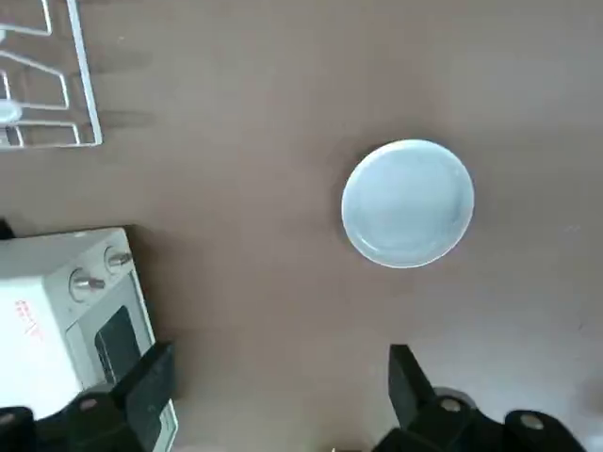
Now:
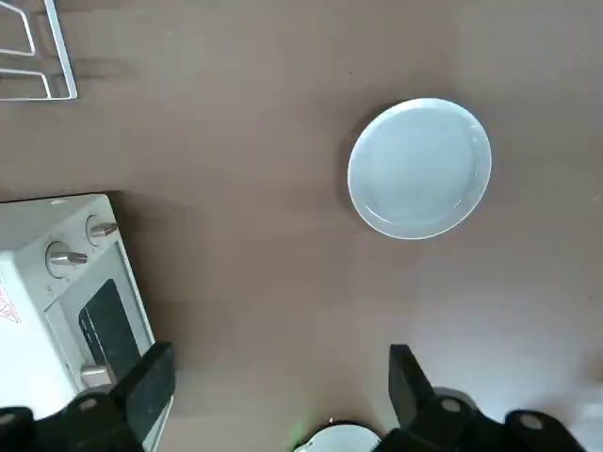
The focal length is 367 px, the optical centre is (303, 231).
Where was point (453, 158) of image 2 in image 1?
[438, 193]
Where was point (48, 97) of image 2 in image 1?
[77, 143]
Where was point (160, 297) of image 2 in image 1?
[168, 324]
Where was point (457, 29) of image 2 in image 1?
[435, 81]
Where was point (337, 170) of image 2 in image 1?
[333, 205]
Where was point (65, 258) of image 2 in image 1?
[86, 284]
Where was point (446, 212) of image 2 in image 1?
[434, 242]
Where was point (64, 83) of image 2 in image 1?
[91, 131]
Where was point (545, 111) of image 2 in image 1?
[520, 150]
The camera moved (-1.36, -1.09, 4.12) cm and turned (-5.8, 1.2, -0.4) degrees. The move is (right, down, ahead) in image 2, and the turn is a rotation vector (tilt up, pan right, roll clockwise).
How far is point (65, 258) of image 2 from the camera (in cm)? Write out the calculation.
Match in image 1: (86, 284)
Lens distortion: small
With the camera's turn undone = (86, 284) rotated by (5.8, -1.2, 0.4) degrees = (77, 245)
Disparity in y = 245 - 258 = -13 px
Pixels from centre = 245 - 231 = 14 px
Depth = (focal length * move down - pixels from centre * move ahead) / disparity = (367 * (-1.09) - 14 * 4.12) / (-13) = (-400.03 - 57.68) / (-13) = -457.71 / (-13) = 35.2 cm
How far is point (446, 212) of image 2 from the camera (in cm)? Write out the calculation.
Match in image 1: (434, 242)
Lens distortion: small
With the camera's turn undone = (434, 242) rotated by (5.8, -1.2, 0.4) degrees = (426, 206)
Disparity in x = 426 - 446 = -20 px
Pixels from centre = 426 - 303 = 123 px
Depth = (focal length * move right - pixels from centre * move ahead) / disparity = (367 * (-1.36) - 123 * 4.12) / (-20) = (-499.12 - 506.76) / (-20) = -1005.88 / (-20) = 50.3 cm
